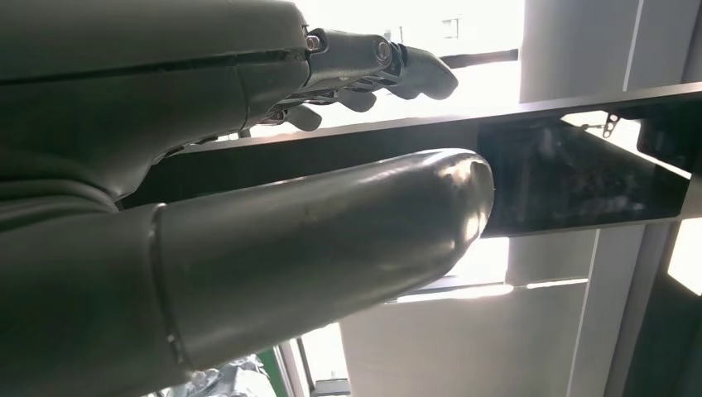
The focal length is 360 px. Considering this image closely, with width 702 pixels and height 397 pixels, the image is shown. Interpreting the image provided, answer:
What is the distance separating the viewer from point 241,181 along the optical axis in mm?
362
